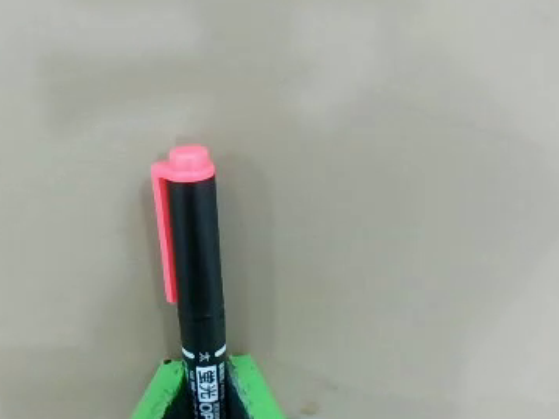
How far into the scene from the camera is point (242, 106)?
0.12 m

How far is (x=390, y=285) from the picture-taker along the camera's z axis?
0.475 feet

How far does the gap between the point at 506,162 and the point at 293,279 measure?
0.06m

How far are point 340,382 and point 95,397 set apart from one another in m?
0.07

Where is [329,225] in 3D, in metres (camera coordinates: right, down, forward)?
(0.012, 0.004, 0.137)

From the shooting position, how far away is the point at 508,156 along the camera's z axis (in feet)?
0.45

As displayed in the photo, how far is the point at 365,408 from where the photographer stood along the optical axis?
15.8 cm

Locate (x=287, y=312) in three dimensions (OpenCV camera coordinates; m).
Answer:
(0.002, 0.026, 0.144)

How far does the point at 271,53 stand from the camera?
12.2cm

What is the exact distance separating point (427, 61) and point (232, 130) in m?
0.05

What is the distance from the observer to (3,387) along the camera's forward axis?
14.2 cm

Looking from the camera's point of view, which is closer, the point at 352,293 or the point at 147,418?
the point at 147,418

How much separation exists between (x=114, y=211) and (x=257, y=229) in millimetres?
35

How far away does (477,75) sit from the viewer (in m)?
0.13

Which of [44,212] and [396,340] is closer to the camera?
[44,212]

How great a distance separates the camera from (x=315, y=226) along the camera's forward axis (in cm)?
13.7

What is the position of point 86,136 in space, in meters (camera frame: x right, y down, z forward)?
(-0.043, -0.017, 0.123)

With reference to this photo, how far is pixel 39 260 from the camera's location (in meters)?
0.13

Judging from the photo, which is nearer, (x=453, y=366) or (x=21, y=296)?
(x=21, y=296)

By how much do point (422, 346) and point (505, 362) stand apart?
0.03 meters

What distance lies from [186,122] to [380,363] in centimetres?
8.4
